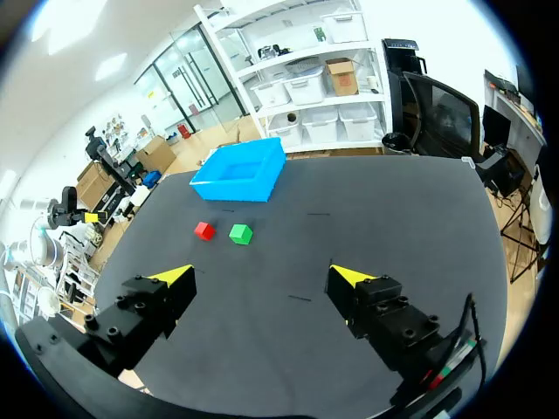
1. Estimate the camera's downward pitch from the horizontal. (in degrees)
46
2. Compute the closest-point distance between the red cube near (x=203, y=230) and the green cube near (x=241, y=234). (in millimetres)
70
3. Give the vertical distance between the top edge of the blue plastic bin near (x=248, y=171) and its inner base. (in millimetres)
67
